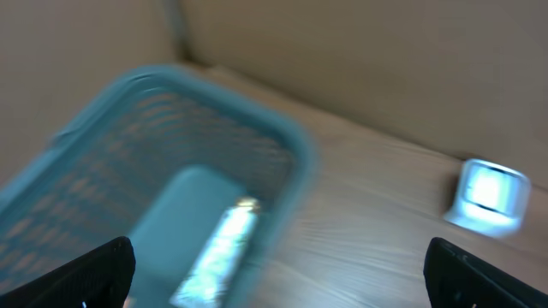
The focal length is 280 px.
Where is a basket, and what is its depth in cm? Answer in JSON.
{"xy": [172, 148], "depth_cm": 52.1}
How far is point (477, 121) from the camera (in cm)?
55.2
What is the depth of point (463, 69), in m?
0.480
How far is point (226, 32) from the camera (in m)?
0.665
